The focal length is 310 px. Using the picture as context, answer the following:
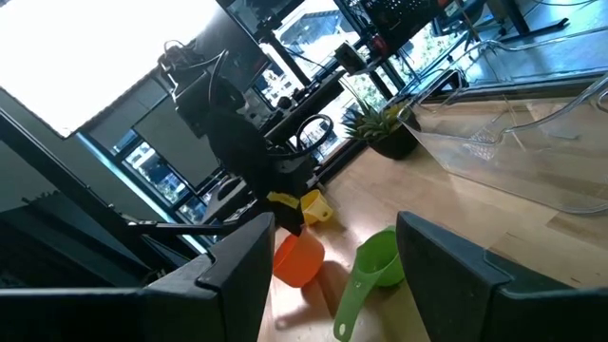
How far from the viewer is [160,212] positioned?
3.327 m

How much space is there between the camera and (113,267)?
2716mm

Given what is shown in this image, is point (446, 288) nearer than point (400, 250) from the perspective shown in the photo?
Yes

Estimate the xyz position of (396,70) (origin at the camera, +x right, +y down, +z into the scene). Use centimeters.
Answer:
(91.1, -106.3, 323.5)

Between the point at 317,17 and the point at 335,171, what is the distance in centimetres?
294.6

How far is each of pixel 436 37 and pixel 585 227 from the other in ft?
11.193

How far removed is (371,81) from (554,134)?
2952mm

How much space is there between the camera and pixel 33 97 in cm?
159.3

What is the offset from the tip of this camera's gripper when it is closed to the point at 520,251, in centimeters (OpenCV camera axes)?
(17.9, 5.3, 16.6)

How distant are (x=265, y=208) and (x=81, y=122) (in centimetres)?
180.3

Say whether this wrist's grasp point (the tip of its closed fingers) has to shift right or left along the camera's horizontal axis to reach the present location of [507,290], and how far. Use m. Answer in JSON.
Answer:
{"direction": "right", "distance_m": 0.027}

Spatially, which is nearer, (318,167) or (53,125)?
(318,167)

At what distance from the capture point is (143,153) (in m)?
3.202

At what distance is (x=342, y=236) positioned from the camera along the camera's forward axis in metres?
0.510

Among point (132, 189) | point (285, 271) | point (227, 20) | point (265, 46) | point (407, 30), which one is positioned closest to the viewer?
point (285, 271)

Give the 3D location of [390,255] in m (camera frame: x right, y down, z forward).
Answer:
(0.099, 0.102, 0.378)

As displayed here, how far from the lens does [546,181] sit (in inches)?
12.21

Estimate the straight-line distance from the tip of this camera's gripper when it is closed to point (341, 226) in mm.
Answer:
439

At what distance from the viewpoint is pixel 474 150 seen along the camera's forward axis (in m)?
0.325

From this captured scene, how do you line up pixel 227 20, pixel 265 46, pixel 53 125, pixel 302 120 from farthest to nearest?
pixel 53 125 > pixel 265 46 > pixel 227 20 > pixel 302 120

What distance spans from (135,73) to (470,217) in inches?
73.28

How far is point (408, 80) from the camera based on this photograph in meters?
3.270

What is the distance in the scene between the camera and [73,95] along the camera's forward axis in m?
1.645

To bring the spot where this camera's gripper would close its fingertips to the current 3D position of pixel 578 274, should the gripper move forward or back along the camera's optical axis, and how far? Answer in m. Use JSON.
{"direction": "forward", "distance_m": 0.121}

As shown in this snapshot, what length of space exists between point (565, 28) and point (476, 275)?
10.666 ft

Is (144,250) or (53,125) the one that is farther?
(53,125)

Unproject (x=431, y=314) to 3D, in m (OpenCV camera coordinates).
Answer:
(0.033, 0.038, 0.082)
